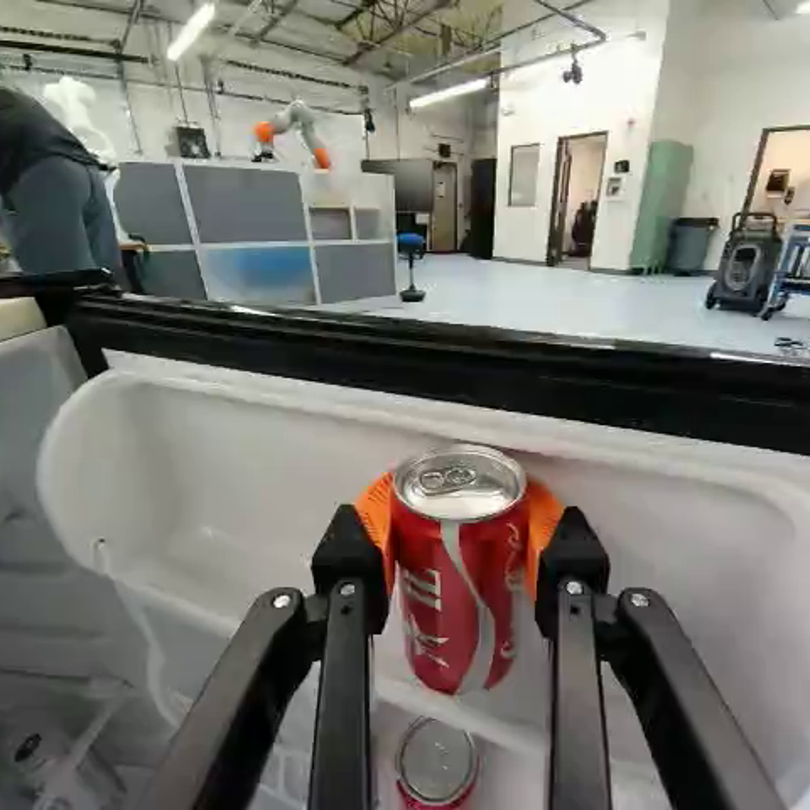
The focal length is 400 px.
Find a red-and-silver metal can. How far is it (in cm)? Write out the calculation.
Pixel: (459, 591)
Opposite edges: (459, 444), (459, 692)
Apparent span = 692 - 444 = 248 px
Physical span: about 10.7 cm
Distance from the camera = focal length * physical span / apparent span = 400 * 10.7 / 248 = 17.3 cm
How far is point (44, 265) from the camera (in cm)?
151.6
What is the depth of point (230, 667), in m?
0.101
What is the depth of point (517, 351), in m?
0.176
